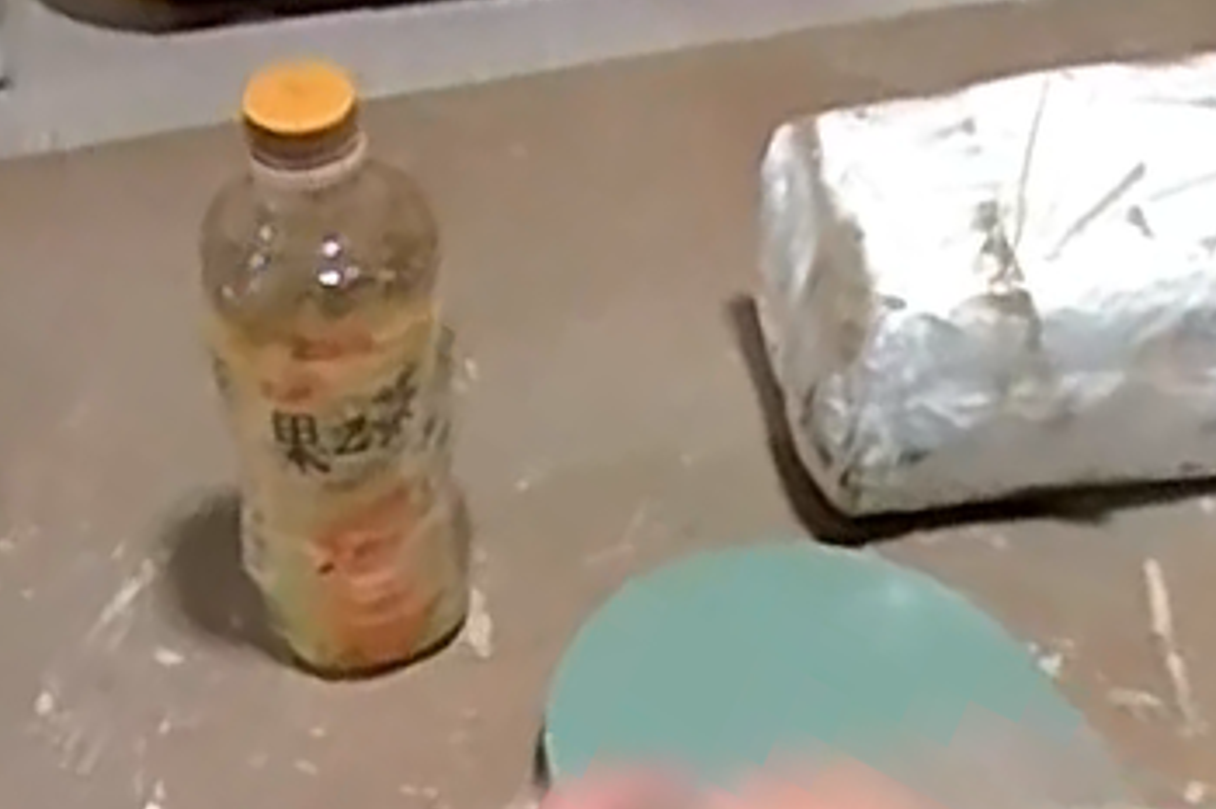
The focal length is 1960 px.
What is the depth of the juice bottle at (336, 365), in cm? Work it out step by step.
Edges: (298, 61), (363, 674)
Real size ≈ 18.5 cm
Apparent size = √((363 − 298)² + (674 − 61)²) = 616 px
Distance from the camera = focal length × real size / apparent size = 1960 × 18.5 / 616 = 58.9 cm
